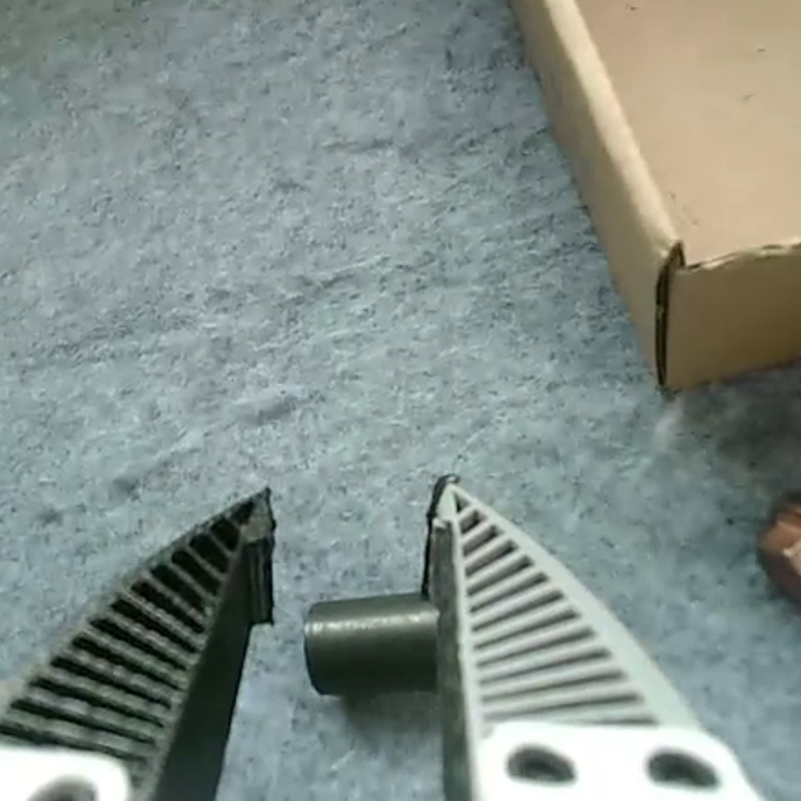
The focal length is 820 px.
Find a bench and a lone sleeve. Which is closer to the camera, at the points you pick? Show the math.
Bench: pixel (101, 224), depth ~ 24.7 cm
Lone sleeve: pixel (373, 644), depth ~ 15.1 cm
Depths: 15.1 < 24.7
Closer to the camera: lone sleeve
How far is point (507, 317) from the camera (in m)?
0.18
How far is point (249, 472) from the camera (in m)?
0.19
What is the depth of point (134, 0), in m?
0.29
